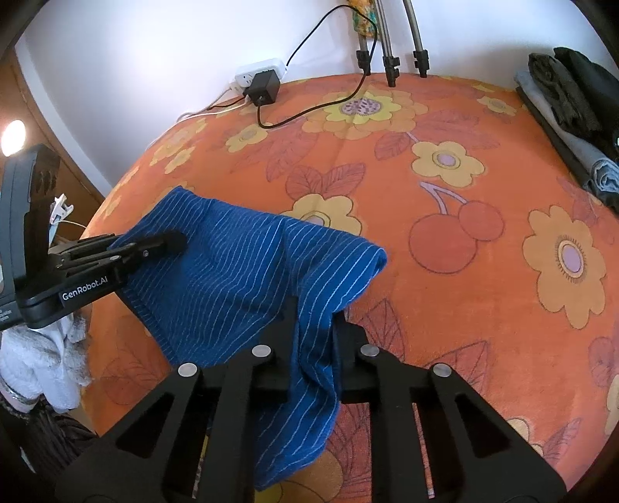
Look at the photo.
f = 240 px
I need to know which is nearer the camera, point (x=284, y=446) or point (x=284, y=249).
point (x=284, y=446)

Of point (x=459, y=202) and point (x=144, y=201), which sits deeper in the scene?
point (x=144, y=201)

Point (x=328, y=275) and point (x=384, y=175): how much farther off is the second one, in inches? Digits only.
2.9

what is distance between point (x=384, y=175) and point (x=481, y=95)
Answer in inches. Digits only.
10.7

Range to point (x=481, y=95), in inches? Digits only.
9.4

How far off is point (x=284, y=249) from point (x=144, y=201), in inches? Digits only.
11.3

